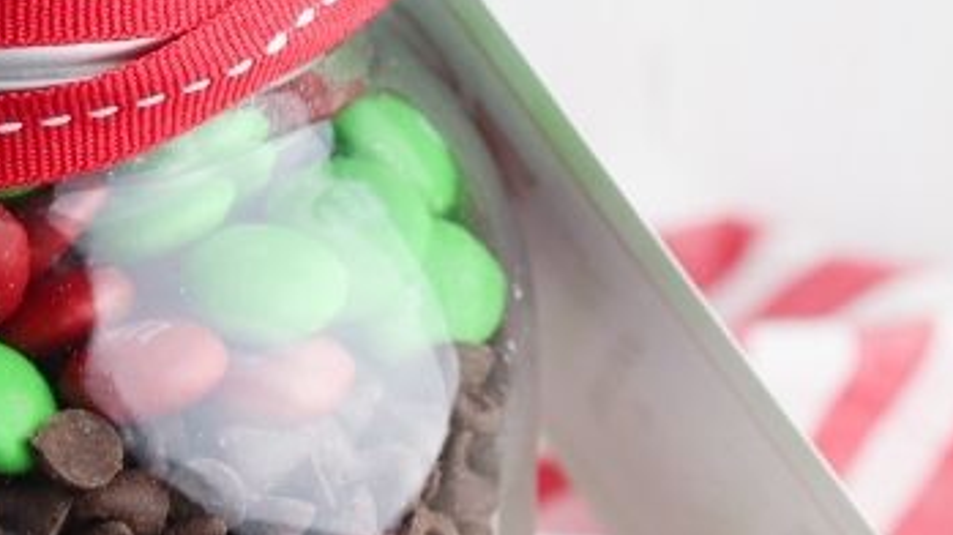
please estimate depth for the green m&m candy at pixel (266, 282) Roughly 0.373 metres from the viewpoint.
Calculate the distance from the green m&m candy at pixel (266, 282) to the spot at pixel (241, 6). Best guess: 0.023 metres.
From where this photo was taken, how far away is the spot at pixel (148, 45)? It's about 0.363 metres away.
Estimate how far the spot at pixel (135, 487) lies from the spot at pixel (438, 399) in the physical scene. Approximately 0.034 metres.
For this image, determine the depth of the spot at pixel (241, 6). I'd say 0.364 metres.
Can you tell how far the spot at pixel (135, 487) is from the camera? 0.366 metres from the camera.
